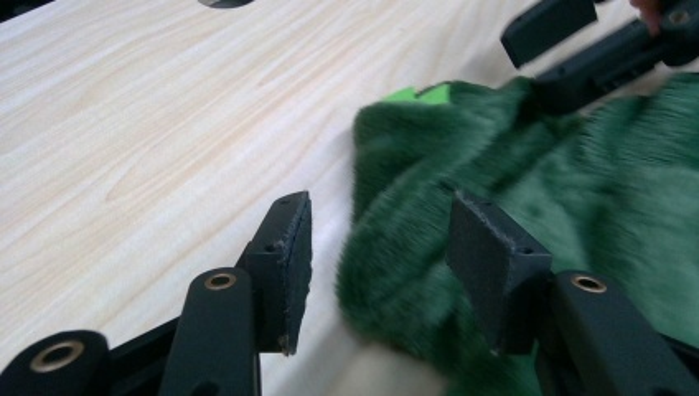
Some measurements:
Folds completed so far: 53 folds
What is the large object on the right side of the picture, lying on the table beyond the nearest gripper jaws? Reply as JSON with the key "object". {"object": "green fuzzy cloth"}
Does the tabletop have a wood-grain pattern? Yes, it does.
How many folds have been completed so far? 53 folds
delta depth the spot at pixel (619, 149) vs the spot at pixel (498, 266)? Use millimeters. About 65 millimeters
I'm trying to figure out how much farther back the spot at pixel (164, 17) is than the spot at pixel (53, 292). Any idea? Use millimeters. About 104 millimeters
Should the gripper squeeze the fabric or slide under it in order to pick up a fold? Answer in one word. Squeeze
